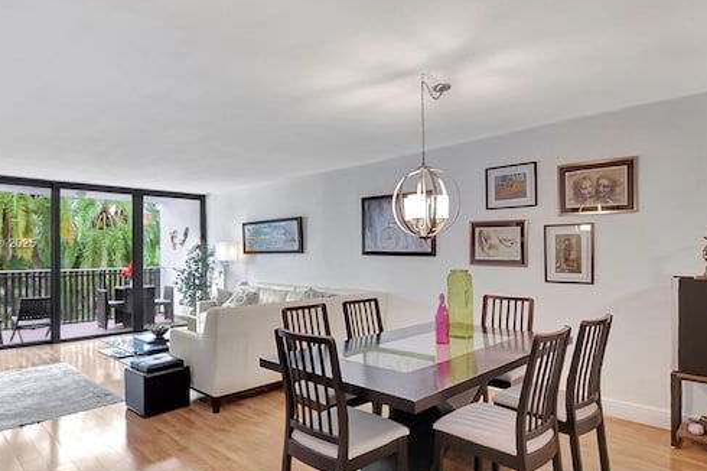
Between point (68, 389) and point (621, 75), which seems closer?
point (621, 75)

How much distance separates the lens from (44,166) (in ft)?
16.8

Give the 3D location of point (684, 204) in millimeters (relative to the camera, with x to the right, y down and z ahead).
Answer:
(2347, -217, 3462)

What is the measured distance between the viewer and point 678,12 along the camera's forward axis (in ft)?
7.20

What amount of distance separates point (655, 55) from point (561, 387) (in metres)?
2.21

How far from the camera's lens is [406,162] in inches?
202

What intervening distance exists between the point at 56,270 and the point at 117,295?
3.38ft

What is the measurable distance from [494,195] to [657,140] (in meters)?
1.28

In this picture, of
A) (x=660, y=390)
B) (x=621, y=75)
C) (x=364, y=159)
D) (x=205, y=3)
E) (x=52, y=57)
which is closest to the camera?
(x=205, y=3)

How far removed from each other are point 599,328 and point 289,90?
2.27 metres

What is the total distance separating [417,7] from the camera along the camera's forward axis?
2.02 metres

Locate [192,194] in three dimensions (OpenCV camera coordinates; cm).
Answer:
(-287, -73, 779)

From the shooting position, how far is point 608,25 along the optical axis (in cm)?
228

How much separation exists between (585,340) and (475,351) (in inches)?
22.6

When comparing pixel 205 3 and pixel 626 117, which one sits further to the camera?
pixel 626 117

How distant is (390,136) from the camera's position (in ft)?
14.0

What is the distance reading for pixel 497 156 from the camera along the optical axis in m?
4.40

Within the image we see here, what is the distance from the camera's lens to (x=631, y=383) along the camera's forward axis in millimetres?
3667

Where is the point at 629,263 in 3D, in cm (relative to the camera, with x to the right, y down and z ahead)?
(209, 22, 366)

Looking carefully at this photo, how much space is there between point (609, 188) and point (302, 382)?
2967 mm

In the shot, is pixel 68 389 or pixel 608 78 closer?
pixel 608 78

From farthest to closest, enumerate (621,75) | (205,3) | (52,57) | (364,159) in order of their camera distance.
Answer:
(364,159), (621,75), (52,57), (205,3)

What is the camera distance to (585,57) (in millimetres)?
2651
